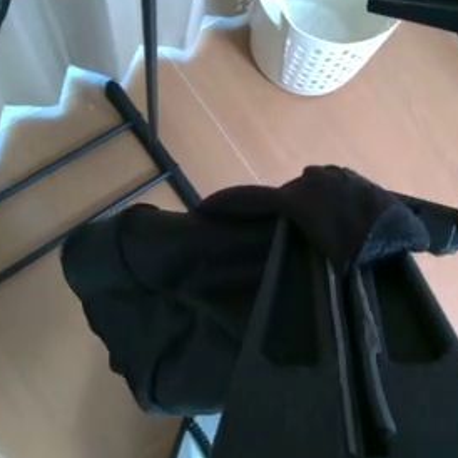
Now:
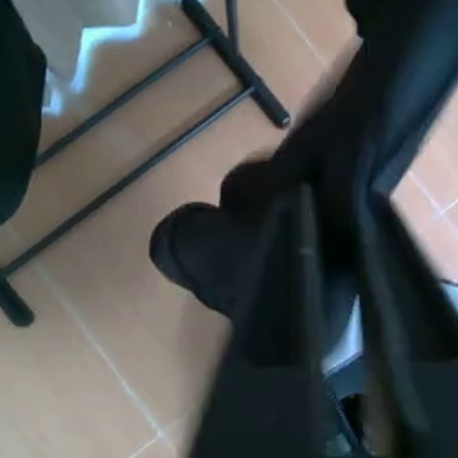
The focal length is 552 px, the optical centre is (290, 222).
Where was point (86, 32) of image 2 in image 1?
[6, 109]
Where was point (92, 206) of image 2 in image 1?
out of view
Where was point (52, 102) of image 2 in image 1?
out of view
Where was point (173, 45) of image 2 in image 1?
[93, 128]
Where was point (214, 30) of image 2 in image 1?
[135, 117]
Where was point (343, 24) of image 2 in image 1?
[259, 121]
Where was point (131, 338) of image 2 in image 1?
[23, 420]
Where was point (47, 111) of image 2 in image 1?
out of view
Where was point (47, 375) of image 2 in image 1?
out of view
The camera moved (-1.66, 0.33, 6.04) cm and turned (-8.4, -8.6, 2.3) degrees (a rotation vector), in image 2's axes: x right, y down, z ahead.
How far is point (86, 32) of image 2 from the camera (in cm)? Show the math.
Match in image 1: (6, 109)
Lens distortion: small
Without the rotation = (6, 109) rotated by (8.4, 8.6, -2.3) degrees = (90, 41)
Disparity in y = 41 − 32 = 9 px, too small to triangulate
Depth by eye ≈ 133.3 cm
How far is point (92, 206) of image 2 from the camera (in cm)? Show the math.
Match in image 1: out of view, so can't triangulate
Depth by eye ≈ 128.2 cm
